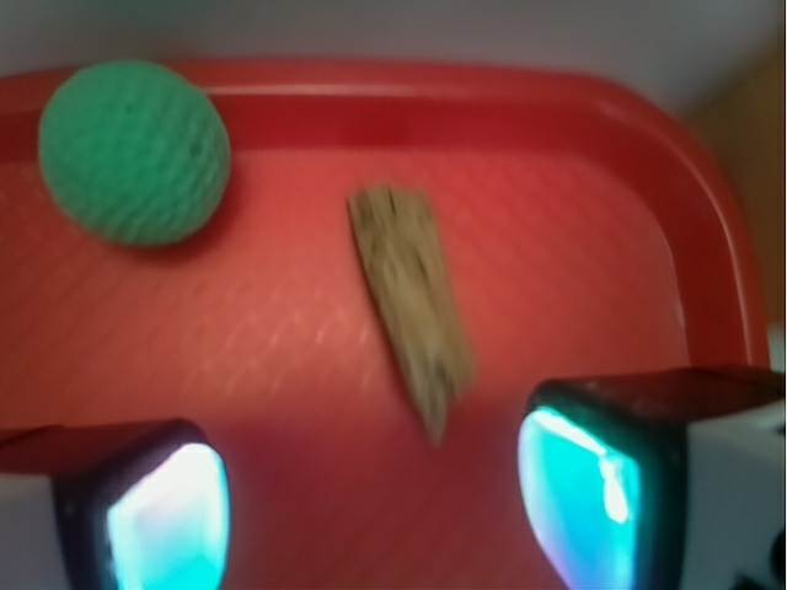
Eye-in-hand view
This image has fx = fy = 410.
Q1. If this image were projected onto a see-through screen, is the tray at (x=599, y=251) on the left or right for viewers behind the screen?
A1. left

Q2. Scanning sideways across the image, starting from which edge, right or left, would the tray at (x=599, y=251) turn up sooner?
A2. right

